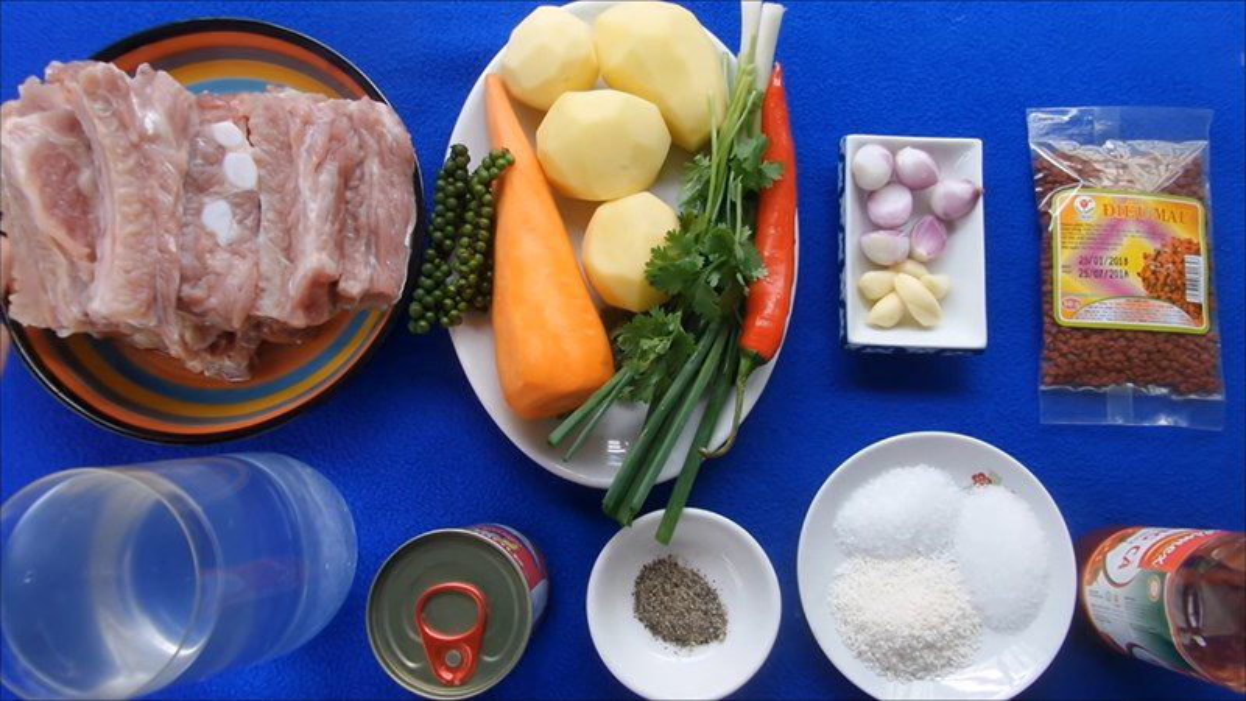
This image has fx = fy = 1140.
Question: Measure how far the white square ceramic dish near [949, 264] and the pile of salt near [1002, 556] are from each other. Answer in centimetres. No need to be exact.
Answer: 14 centimetres

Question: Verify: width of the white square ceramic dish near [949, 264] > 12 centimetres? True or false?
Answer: false

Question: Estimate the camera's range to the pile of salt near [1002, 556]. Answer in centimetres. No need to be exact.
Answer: 51 centimetres

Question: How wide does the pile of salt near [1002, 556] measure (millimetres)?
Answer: 40 millimetres

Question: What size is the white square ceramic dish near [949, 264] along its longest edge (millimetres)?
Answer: 99 millimetres

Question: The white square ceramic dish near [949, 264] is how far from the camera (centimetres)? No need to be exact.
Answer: 53 centimetres

